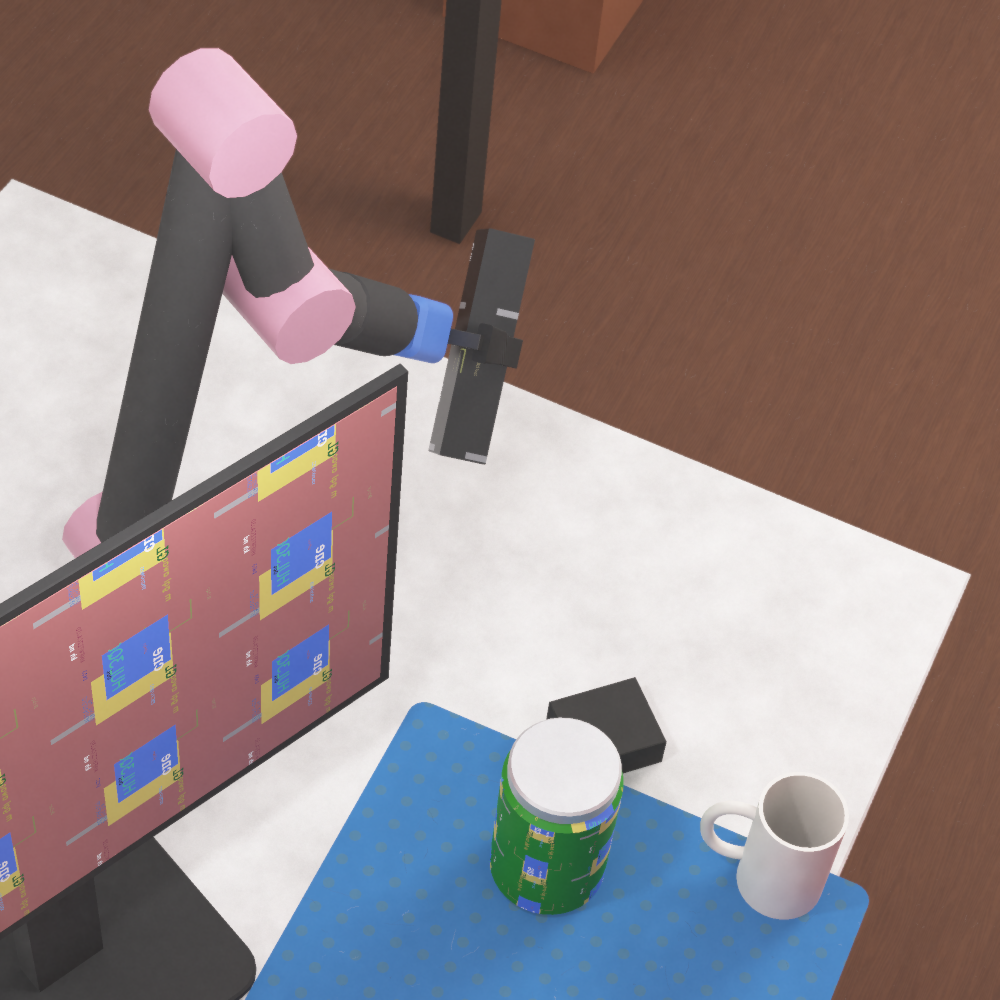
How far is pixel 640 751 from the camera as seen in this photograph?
182.8 centimetres

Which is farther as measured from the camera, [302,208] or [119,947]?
[302,208]

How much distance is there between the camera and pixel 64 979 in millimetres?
1699

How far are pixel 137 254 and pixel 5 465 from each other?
0.261 meters

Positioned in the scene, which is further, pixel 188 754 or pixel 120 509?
pixel 120 509

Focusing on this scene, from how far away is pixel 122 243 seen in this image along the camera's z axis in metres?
2.146

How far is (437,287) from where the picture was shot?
10.775 ft

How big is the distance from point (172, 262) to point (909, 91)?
2229mm

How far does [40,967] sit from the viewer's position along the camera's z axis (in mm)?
1666

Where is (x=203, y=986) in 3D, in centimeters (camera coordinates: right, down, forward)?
(-21.3, 35.0, 170.4)

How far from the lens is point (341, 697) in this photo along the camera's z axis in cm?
168.6

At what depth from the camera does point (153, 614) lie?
1.428 m

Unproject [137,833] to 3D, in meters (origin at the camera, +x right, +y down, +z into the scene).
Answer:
(-0.246, 0.226, 1.607)

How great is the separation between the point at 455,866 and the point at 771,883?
238mm

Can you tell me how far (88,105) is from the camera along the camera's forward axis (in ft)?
11.316

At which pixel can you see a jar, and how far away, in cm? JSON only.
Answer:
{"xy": [556, 815], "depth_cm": 165.2}

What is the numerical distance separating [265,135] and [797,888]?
2.223 feet

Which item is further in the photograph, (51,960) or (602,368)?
(602,368)

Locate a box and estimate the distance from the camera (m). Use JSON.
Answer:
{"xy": [466, 375], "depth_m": 1.900}
